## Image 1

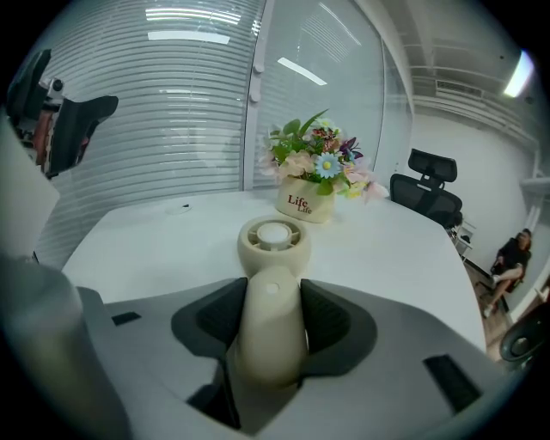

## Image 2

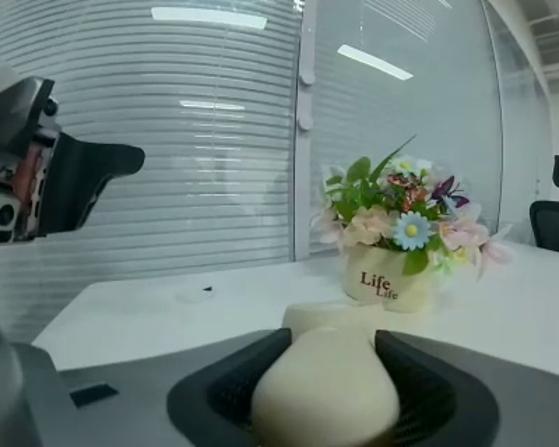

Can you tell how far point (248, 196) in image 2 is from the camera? 414 mm
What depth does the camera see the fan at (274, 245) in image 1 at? 103 mm
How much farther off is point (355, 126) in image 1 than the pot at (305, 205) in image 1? 347 mm
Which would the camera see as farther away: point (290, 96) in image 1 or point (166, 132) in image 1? point (290, 96) in image 1
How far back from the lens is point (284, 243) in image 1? 105 mm
